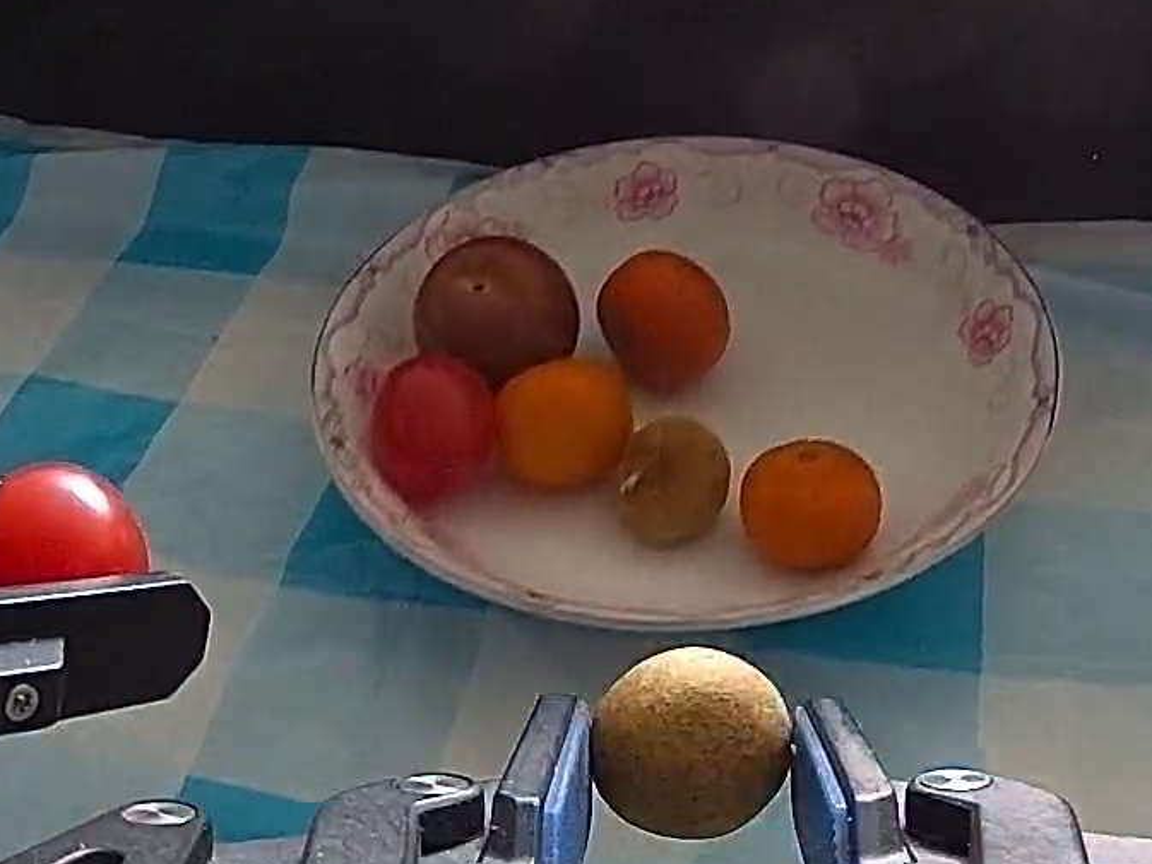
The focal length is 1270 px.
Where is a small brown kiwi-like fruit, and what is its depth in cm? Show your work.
Pixel: (695, 743)
Endpoints: (691, 647), (691, 840)
Apparent size = 840 − 647 = 193 px
True size ≈ 2.2 cm
Distance = focal length × true size / apparent size = 1270 × 2.2 / 193 = 14.5 cm
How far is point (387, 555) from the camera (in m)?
0.301
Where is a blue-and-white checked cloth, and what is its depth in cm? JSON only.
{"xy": [50, 278], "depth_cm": 38.1}
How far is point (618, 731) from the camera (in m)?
0.137
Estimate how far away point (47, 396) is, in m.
0.339
